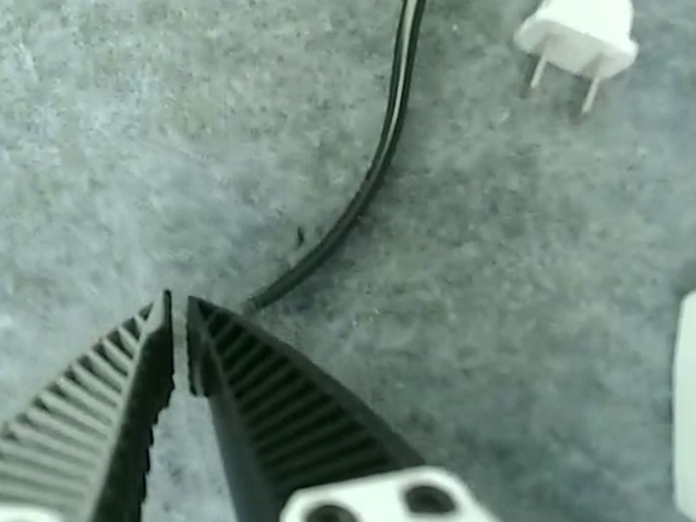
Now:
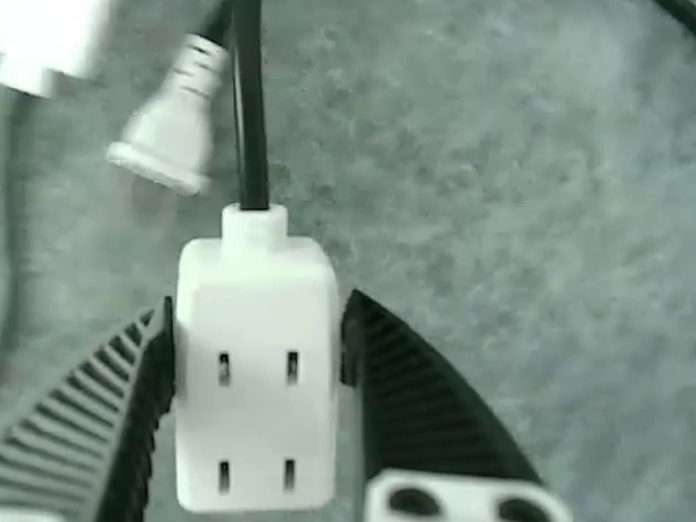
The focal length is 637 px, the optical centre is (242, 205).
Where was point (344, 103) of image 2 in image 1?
out of view
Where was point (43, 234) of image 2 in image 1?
[432, 76]
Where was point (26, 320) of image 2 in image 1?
[403, 167]
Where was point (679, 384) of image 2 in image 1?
out of view
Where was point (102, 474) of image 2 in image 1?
on the gripper
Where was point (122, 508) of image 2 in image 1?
on the gripper
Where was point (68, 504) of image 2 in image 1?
on the gripper
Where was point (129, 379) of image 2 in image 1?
on the gripper
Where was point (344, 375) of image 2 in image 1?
on the gripper
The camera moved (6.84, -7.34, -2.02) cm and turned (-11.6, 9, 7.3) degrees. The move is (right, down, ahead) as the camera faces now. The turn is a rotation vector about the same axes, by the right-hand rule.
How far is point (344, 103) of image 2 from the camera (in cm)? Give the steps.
Same point in image 1: out of view, so can't triangulate
Estimated depth ≈ 17.4 cm
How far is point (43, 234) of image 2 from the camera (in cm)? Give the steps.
Same point in image 1: (432, 76)
Lens distortion: small
Without the rotation = (432, 76) rotated by (11.6, -9, -7.3) degrees = (309, -77)
Disparity in y = -77 − 234 = -311 px
Pixels from centre = -77 − 205 = -282 px
Depth = (focal length × move down − pixels from centre × move ahead) / disparity = (637 × (-7.34) − (-282) × (-2.02)) / (-311) = (-4675.58 − 569.64) / (-311) = -5245.22 / (-311) = 16.9 cm
